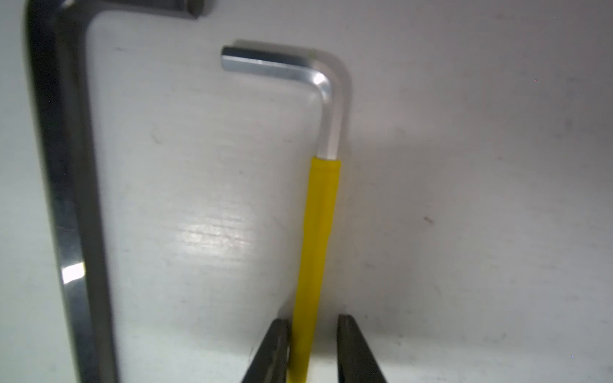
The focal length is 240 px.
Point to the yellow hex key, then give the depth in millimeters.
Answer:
[318, 239], 72 millimeters

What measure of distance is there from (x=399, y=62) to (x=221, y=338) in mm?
95

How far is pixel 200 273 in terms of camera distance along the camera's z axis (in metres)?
0.077

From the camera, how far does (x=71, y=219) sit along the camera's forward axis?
0.071 meters

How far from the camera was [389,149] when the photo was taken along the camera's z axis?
0.069m

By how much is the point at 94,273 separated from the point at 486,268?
124mm

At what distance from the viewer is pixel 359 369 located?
0.217ft

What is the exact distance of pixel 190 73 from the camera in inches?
2.44

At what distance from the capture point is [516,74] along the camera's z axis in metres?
0.064

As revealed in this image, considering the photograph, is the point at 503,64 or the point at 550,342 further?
the point at 550,342

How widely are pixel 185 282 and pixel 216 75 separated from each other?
59 mm

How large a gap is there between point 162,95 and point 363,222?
64 millimetres

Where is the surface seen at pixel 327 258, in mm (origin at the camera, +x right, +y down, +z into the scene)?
(6, 19, 75)

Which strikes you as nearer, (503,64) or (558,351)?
(503,64)

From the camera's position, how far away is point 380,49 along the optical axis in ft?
0.202

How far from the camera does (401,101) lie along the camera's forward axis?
6.5 cm

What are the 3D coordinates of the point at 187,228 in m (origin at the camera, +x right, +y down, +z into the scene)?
(-0.036, 0.010, 0.074)
